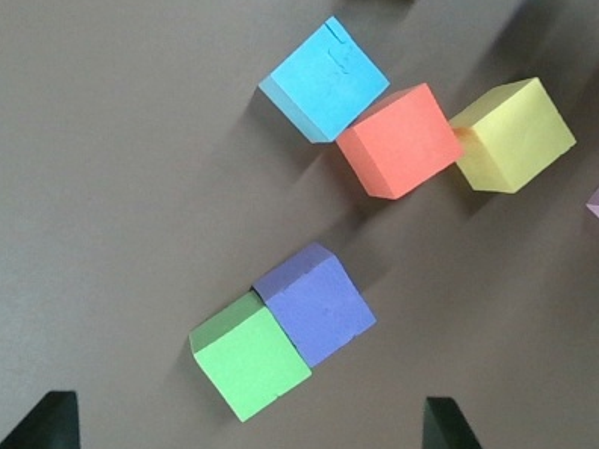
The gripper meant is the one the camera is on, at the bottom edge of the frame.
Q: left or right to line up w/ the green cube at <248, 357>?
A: left
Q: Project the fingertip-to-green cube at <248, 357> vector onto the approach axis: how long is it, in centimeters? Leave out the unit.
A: 23.2
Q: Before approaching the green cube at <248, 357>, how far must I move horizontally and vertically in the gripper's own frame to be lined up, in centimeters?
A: 1.8 to the left and 6.2 down
